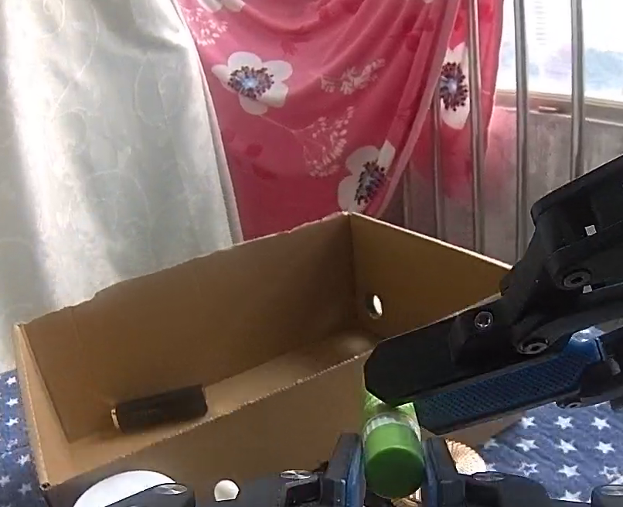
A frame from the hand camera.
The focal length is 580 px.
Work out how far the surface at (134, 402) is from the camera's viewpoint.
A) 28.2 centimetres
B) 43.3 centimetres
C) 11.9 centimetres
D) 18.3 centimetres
B)
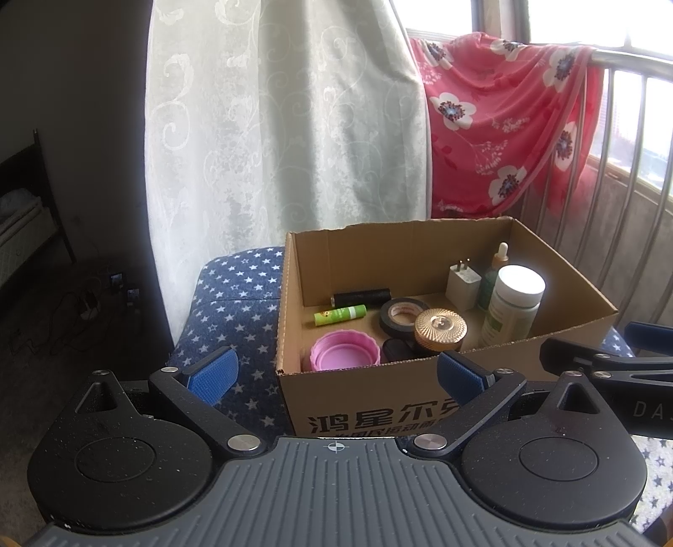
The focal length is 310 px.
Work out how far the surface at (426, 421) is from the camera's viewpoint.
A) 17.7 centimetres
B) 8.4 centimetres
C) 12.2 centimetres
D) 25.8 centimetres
D)
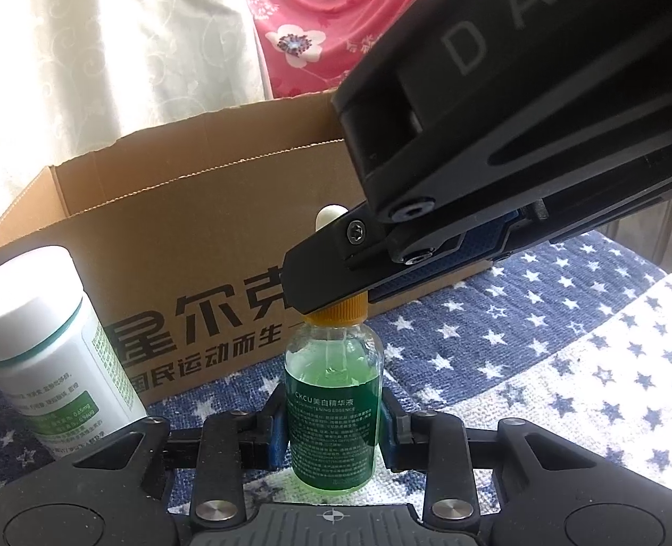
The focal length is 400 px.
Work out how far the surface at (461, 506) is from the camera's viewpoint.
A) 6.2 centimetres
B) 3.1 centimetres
A)
